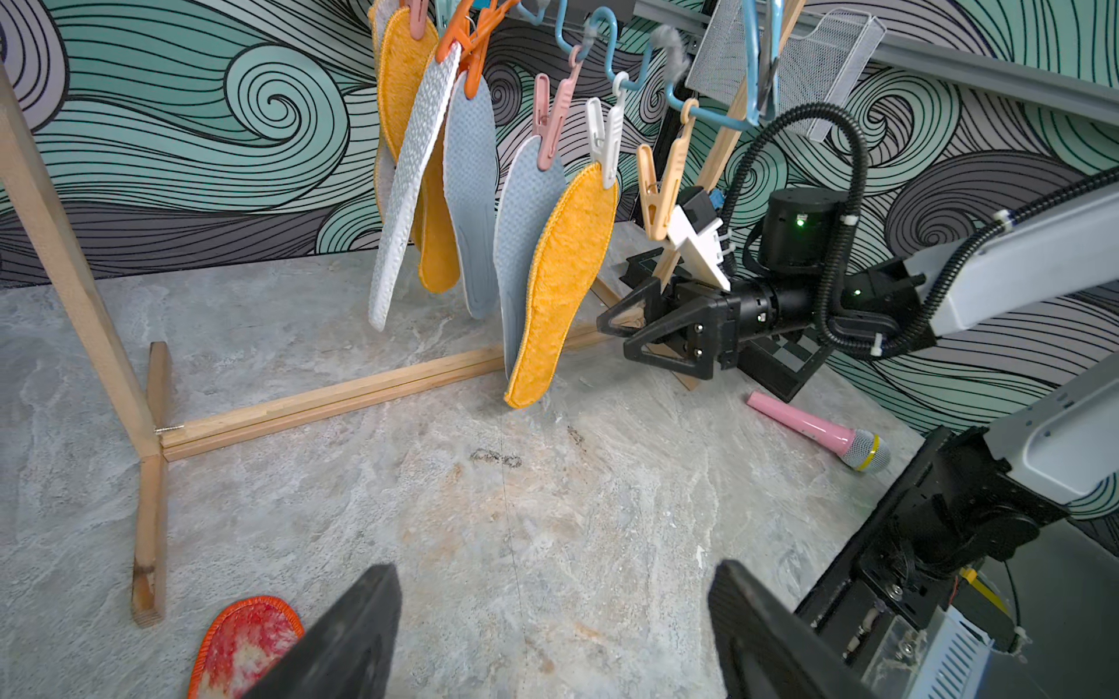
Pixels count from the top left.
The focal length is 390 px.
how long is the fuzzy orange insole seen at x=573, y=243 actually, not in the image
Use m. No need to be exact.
0.22 metres
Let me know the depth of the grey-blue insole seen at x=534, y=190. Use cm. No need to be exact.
33 centimetres
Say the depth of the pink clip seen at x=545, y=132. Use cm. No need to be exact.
31 centimetres
